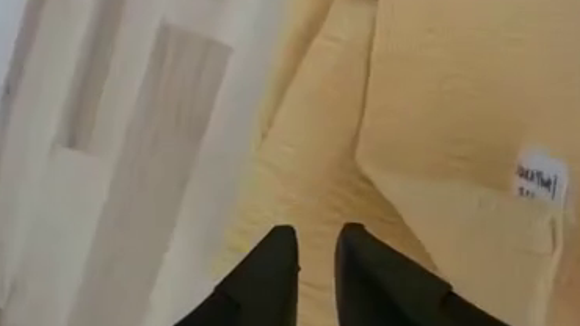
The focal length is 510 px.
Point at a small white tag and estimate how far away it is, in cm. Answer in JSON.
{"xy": [540, 173], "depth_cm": 21.6}
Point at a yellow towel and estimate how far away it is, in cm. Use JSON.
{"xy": [536, 25], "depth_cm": 22.3}
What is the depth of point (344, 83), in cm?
24.1
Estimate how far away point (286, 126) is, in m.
0.252
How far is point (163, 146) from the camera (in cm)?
27.4
